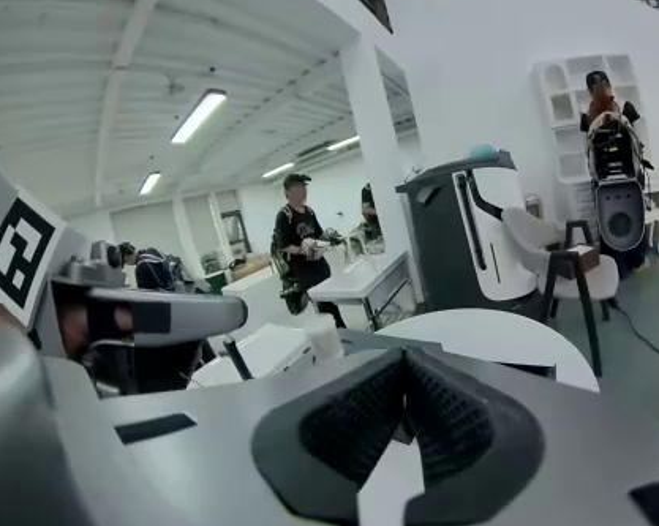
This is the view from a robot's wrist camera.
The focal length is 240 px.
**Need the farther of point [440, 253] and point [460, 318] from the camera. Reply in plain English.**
Of point [440, 253] and point [460, 318], the camera is farther from point [440, 253].

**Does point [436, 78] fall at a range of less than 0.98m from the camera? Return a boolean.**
False

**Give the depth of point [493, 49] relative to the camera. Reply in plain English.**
The image puts point [493, 49] at a depth of 1.47m.

